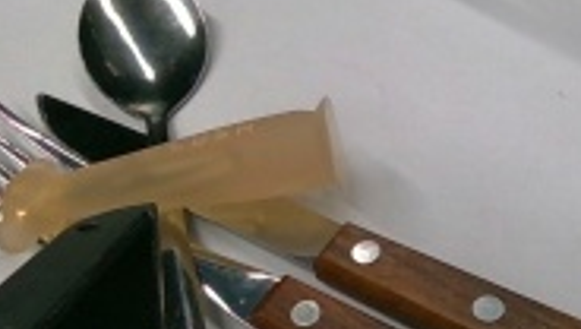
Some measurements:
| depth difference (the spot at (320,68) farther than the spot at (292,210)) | 0.039 m |
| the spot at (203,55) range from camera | 0.202 m |
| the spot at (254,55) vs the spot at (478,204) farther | the spot at (254,55) |
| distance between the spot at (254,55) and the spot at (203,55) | 0.014 m |
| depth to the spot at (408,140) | 0.171 m |
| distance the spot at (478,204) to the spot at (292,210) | 0.042 m |
